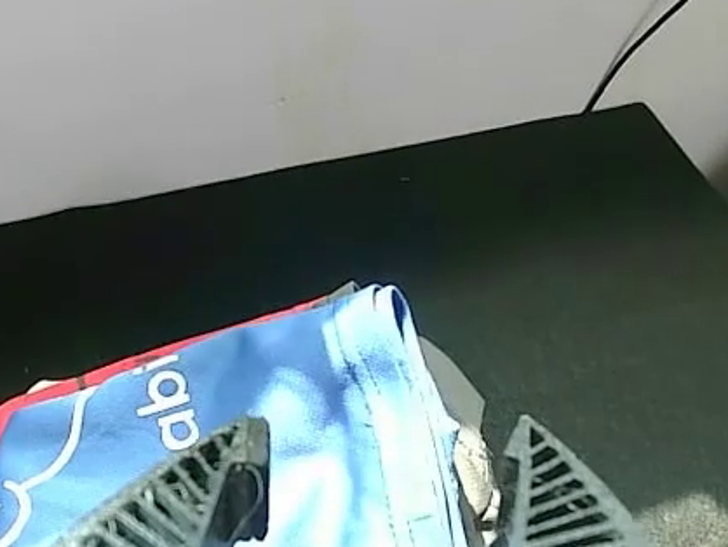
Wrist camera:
> Camera distance of pixel (x=725, y=314)? Tell me briefly.
Approximately 489 millimeters.
> Tell me how far into the scene pixel (x=697, y=537) sits, measured from the camera. Answer in a sentence.
Pixel (x=697, y=537) sits about 402 millimeters away.
> distance camera pixel (x=474, y=122)
Answer in a sentence.
It's about 550 millimeters away.
